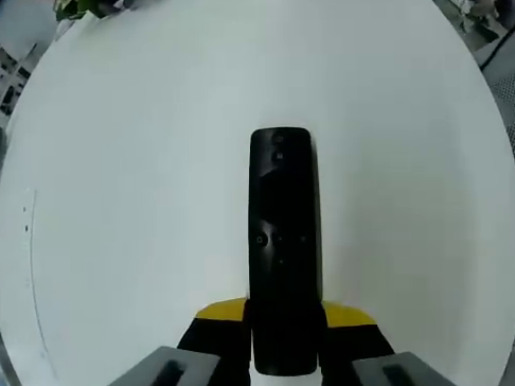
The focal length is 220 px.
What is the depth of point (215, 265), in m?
0.13
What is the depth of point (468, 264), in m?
0.12
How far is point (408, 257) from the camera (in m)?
0.13
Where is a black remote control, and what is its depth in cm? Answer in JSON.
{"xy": [282, 246], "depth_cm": 11.4}
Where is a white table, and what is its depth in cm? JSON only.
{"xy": [148, 129], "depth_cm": 15.7}
